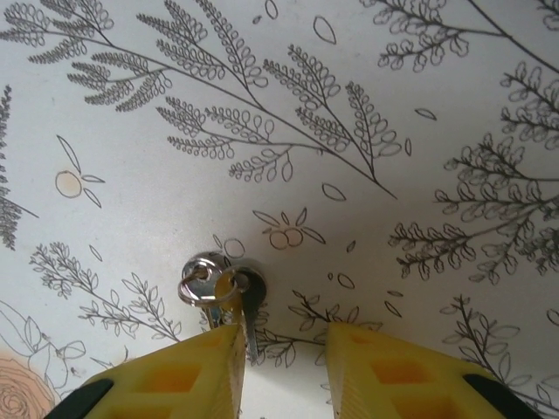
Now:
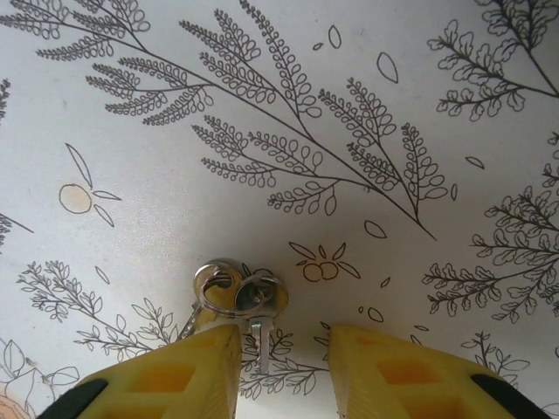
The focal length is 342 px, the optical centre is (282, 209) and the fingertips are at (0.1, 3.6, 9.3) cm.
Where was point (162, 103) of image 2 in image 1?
[130, 90]
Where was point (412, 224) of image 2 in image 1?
[370, 184]
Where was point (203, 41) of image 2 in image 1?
[158, 30]
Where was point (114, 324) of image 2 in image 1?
[109, 299]
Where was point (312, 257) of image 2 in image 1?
[276, 224]
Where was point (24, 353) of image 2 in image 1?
[40, 329]
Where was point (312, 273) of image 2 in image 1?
[278, 241]
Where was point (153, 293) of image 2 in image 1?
[139, 268]
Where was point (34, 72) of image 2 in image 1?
[28, 76]
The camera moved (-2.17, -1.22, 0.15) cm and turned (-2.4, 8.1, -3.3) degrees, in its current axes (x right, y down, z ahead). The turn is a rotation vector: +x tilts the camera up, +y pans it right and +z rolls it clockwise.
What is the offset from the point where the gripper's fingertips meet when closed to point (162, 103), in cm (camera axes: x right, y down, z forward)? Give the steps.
In image 1: (130, 90)
Lens distortion: small
Corrected for the turn = (130, 90) rotated by (2.4, -8.1, 3.3) degrees = (73, 53)
Shift in x = 73 - 162 = -89 px
Pixels from centre = 73 - 282 = -209 px
Depth = (focal length × move right - pixels from centre × move ahead) / shift = (342 × (-2.17) - (-209) × 0.15) / (-89) = (-742.14 - (-31.35)) / (-89) = -710.79 / (-89) = 8.0 cm
Right of the camera = (x - centre x) × depth / focal length = (162 - 282) × 8.0 / 342 = -2.8 cm
Down from the camera = (y - centre y) × depth / focal length = (103 - 209) × 8.0 / 342 = -2.5 cm
Offset = (right, down, depth) - fingertips = (-2.8, -2.5, 8.0) - (0.1, 3.6, 9.3) = (-2.9, -6.1, -1.3) cm
Would the fingertips close on that exact spot? no
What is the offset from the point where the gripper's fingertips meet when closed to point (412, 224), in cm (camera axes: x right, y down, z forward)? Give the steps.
In image 1: (370, 184)
Lens distortion: small
Corrected for the turn = (370, 184) rotated by (2.4, -8.1, 3.3) degrees = (322, 174)
Shift in x = 322 - 412 = -90 px
Pixels from centre = 322 - 282 = 40 px
Depth = (focal length × move right - pixels from centre × move ahead) / shift = (342 × (-2.17) - 40 × 0.15) / (-90) = (-742.14 - 6) / (-90) = -748.14 / (-90) = 8.3 cm
Right of the camera = (x - centre x) × depth / focal length = (412 - 282) × 8.3 / 342 = 3.2 cm
Down from the camera = (y - centre y) × depth / focal length = (224 - 209) × 8.3 / 342 = 0.4 cm
Offset = (right, down, depth) - fingertips = (3.2, 0.4, 8.3) - (0.1, 3.6, 9.3) = (3.1, -3.2, -1.0) cm
Would the fingertips close on that exact spot? no
